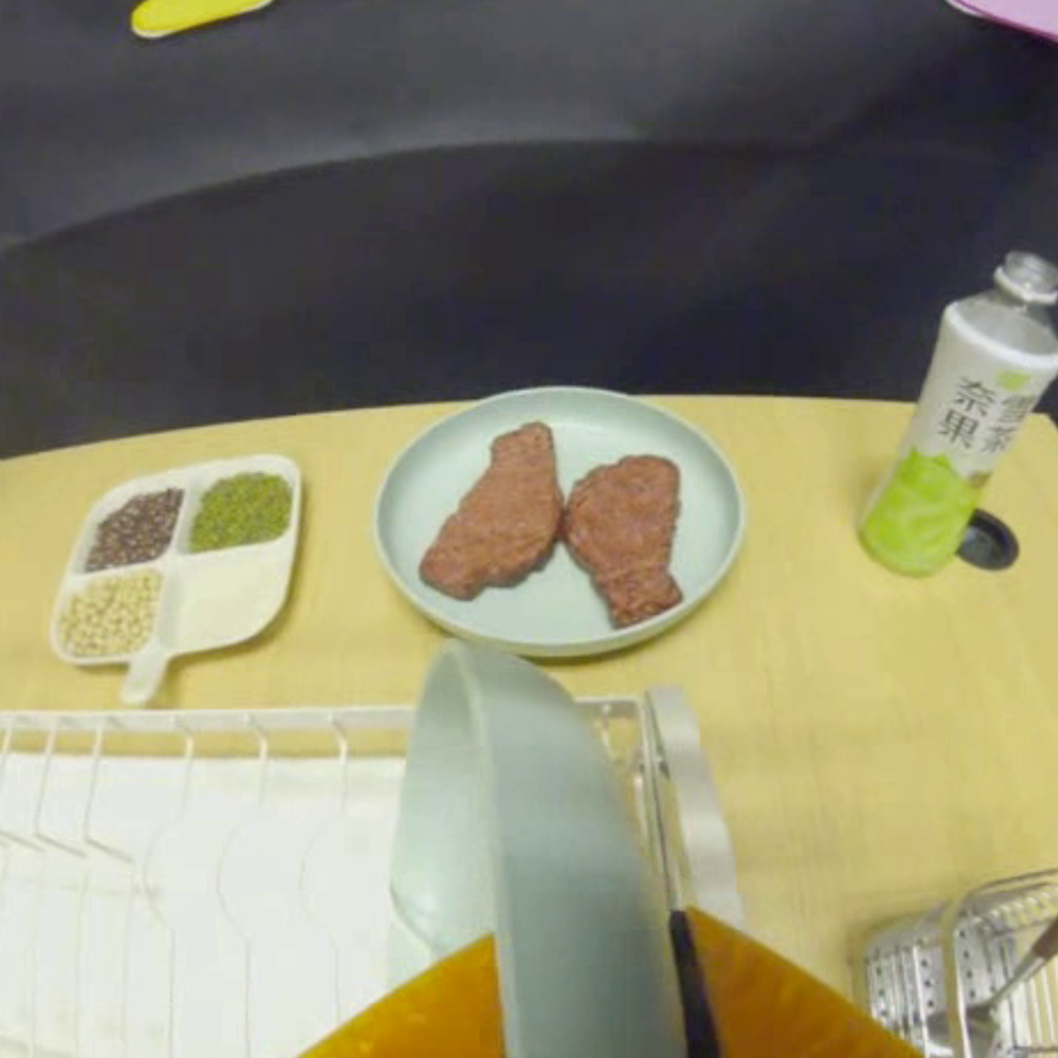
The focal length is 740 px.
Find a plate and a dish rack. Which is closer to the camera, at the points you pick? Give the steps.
Plate: at (545, 613), depth ~ 38.8 cm
Dish rack: at (104, 884), depth ~ 26.7 cm
Comparison: 26.7 < 38.8
Closer to the camera: dish rack
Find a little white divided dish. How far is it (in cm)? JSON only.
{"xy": [228, 586], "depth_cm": 37.9}
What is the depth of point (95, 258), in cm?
38.7
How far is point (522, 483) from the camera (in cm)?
43.2
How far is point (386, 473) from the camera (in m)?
0.419
